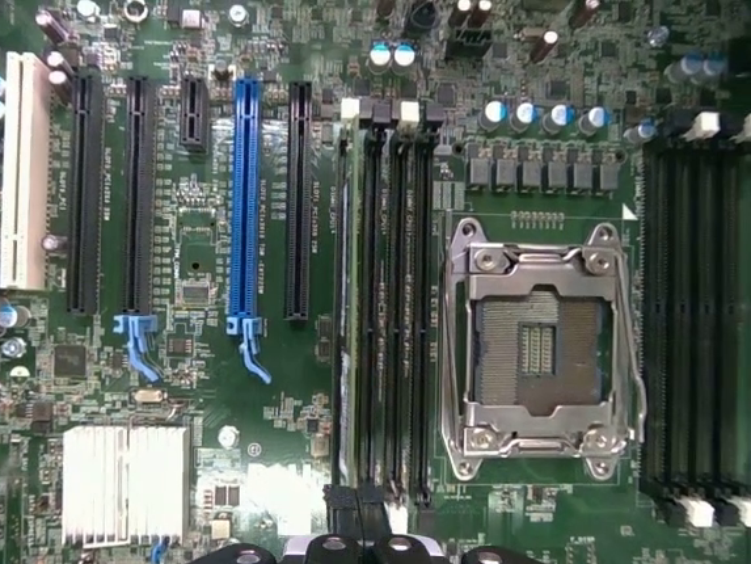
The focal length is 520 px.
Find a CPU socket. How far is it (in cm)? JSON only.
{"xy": [539, 382], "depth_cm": 20.4}
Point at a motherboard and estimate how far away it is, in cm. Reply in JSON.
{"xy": [405, 241], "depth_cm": 20.4}
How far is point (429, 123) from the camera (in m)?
0.189
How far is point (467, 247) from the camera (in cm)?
20.2
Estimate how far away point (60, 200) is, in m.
0.200
